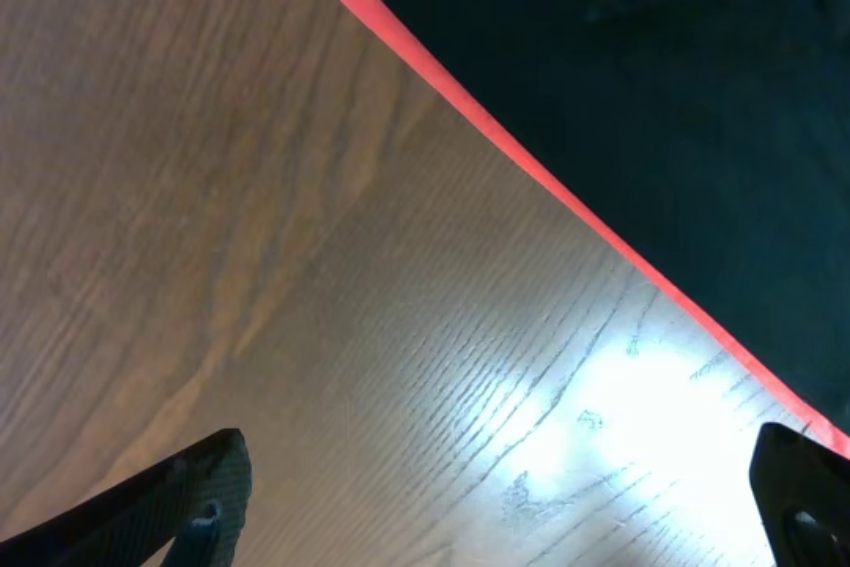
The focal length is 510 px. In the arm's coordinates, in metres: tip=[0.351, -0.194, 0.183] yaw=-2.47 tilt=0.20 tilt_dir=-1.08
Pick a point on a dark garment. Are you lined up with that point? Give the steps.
Dark garment: at (772, 133)
Where the gripper would land: (485, 265)
Offset right in the picture ≈ 0.147 m
Offset up in the picture ≈ 0.071 m
Picture right, in the arm's axes = (cos(yaw), sin(yaw)) = (cos(-2.47), sin(-2.47)) = (-0.783, -0.622)
Picture up, in the arm's axes = (-sin(yaw), cos(yaw)) = (0.622, -0.783)
Move = offset right · picture right + offset up · picture up = 0.147 · (-0.783, -0.622) + 0.071 · (0.622, -0.783) = (-0.071, -0.147) m
Target = tip + move = (0.351, -0.194) + (-0.071, -0.147) = (0.280, -0.341) m
Length of the move = √((-0.071)² + (-0.147)²) = 0.163 m
Lined up (within 0.02 m)? 0.163 ≥ 0.02, so no
